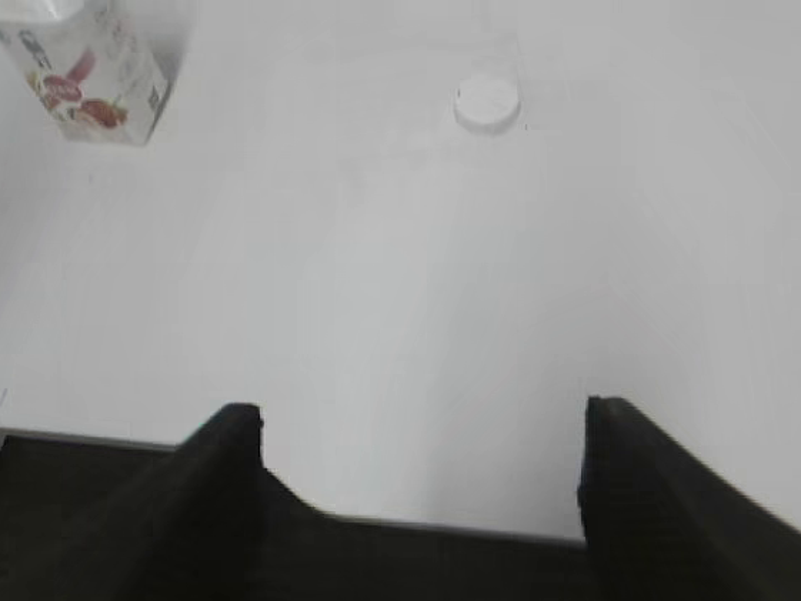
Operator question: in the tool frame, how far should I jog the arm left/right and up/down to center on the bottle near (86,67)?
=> left by 17.5 cm / up by 3.2 cm
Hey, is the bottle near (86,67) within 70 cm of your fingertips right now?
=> yes
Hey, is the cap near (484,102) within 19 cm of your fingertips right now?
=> no
